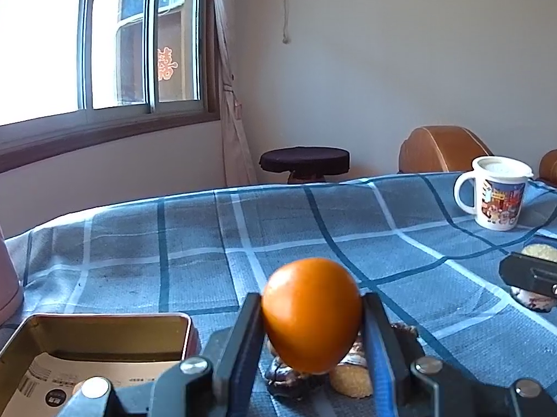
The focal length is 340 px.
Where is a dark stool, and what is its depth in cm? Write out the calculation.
Position in the image: (305, 160)
Endpoints: (259, 165), (349, 165)
Size in the image = 349 - 259 = 90 px
True size ≈ 58.0 cm
Distance = focal length · true size / size in the image = 340 · 58.0 / 90 = 219.1 cm
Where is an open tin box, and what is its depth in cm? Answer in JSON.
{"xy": [102, 322], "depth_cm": 20.3}
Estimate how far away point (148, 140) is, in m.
1.560
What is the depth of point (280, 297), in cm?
10.3
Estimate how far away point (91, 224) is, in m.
0.371
